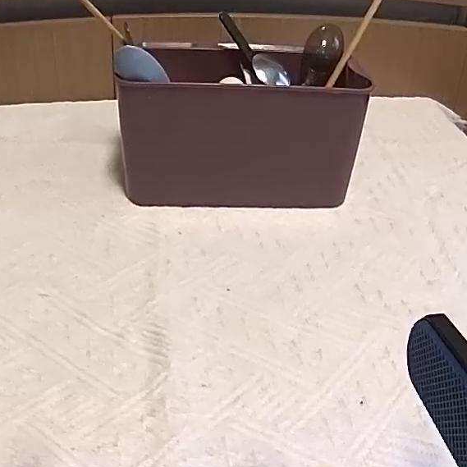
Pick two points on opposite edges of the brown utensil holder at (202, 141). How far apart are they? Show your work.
Actual size ≈ 18.0 cm
Edge pixels: (120, 123), (362, 130)
Size in the image = √((362 - 120)² + (130 - 123)²) = 242 px
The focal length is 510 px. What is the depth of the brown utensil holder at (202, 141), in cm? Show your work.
Distance = focal length · actual size / size in the image = 510 · 18.0 / 242 = 37.9 cm
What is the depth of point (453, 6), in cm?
54.6
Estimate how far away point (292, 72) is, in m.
0.41
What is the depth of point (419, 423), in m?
0.23
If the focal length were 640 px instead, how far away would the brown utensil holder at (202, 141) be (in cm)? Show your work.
Distance = focal length · actual size / size in the image = 640 · 18.0 / 242 = 47.6 cm
